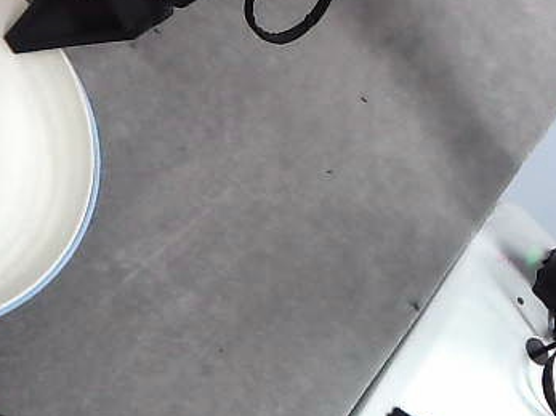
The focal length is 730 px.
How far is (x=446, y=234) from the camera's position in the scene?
531mm

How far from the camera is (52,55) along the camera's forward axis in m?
0.368

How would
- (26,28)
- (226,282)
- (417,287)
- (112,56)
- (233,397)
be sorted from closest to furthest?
(26,28)
(233,397)
(226,282)
(112,56)
(417,287)

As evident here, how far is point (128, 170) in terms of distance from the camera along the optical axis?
0.417 meters

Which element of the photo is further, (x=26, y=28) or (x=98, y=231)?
(x=98, y=231)

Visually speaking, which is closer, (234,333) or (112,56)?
(234,333)

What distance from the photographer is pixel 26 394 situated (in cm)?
33.1

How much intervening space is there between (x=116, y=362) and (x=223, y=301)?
0.250ft

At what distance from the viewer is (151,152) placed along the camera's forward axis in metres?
0.431

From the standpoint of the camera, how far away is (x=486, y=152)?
1.961ft

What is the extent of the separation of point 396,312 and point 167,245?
16.0 cm

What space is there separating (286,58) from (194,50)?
0.243ft

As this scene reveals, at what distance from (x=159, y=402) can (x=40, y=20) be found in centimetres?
20.1

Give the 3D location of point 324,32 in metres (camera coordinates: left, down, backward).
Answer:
(-0.034, -0.131, -0.562)

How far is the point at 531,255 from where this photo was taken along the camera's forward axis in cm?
56.7

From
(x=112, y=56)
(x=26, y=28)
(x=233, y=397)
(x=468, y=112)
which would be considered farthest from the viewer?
(x=468, y=112)

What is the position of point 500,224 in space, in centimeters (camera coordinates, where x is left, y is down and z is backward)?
(-16.5, 1.3, -56.7)

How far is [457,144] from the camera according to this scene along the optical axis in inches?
23.02

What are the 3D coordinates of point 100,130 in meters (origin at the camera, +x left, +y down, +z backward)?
(0.103, -0.045, -0.418)

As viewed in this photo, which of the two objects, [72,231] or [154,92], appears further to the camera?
[154,92]

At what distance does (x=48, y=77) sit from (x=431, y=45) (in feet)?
1.179

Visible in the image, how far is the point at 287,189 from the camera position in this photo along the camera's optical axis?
0.475m

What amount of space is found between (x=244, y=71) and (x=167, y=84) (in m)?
0.064
